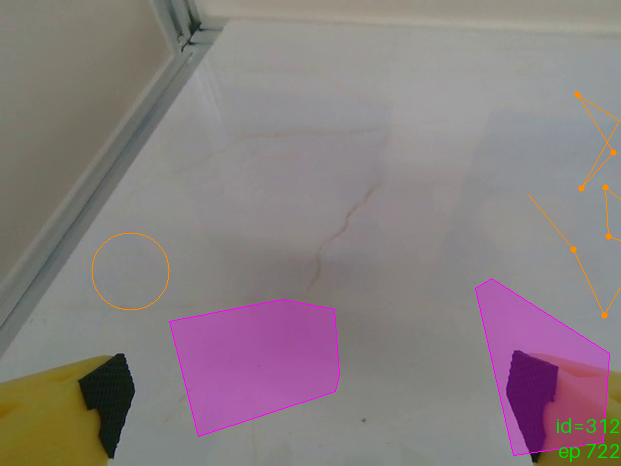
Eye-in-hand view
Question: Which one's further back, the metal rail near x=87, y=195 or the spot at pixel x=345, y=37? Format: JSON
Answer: {"estimate": "spot at pixel x=345, y=37"}

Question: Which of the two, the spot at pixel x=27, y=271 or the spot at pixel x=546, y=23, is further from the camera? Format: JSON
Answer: {"estimate": "spot at pixel x=546, y=23"}

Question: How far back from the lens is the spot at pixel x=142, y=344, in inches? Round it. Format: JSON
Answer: {"estimate_in": 9}

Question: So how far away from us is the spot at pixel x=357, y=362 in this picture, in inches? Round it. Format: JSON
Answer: {"estimate_in": 9}

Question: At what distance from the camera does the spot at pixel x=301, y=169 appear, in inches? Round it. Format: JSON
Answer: {"estimate_in": 12}

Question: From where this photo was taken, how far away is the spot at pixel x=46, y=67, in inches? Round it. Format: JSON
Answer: {"estimate_in": 13}

